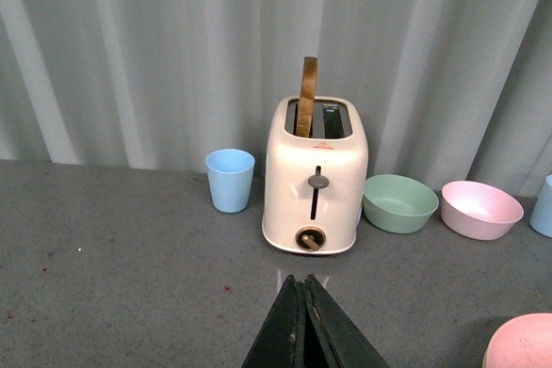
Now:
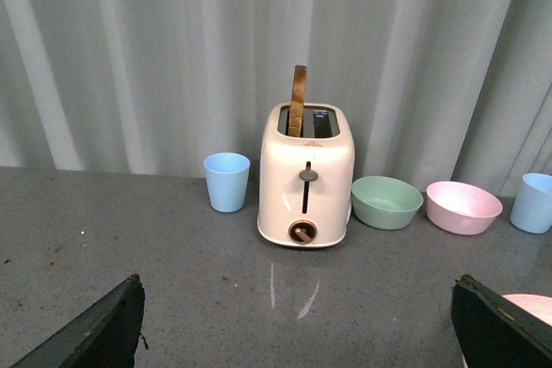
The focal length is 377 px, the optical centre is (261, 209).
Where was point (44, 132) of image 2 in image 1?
[38, 124]
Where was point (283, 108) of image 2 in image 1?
[290, 102]
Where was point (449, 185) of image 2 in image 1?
[466, 187]
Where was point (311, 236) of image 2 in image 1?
[319, 243]
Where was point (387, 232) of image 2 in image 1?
[399, 236]
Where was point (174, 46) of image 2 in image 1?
[174, 34]
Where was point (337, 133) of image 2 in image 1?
[349, 132]
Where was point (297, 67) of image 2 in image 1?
[306, 59]
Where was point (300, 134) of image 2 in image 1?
[310, 132]
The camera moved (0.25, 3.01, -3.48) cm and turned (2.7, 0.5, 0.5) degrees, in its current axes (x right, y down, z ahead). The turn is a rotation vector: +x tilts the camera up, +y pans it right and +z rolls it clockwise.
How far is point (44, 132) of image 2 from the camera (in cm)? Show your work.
Same point in image 1: (38, 124)
Lens distortion: small
With the camera's turn undone = (38, 124) rotated by (-2.7, -0.5, -0.5) degrees = (35, 144)
Shift in y = 144 - 132 = 12 px
Pixels from centre = 144 - 209 = -65 px
Depth = (focal length * move down - pixels from centre * move ahead) / shift = (377 * 3.01 - (-65) * (-3.48)) / 12 = (1134.77 - 226.2) / 12 = 908.57 / 12 = 75.7 cm
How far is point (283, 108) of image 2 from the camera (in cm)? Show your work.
Same point in image 1: (290, 102)
Lens distortion: small
With the camera's turn undone = (290, 102) rotated by (-2.7, -0.5, -0.5) degrees = (286, 121)
Shift in y = 121 - 108 = 13 px
Pixels from centre = 121 - 209 = -88 px
Depth = (focal length * move down - pixels from centre * move ahead) / shift = (377 * 3.01 - (-88) * (-3.48)) / 13 = (1134.77 - 306.24) / 13 = 828.53 / 13 = 63.7 cm
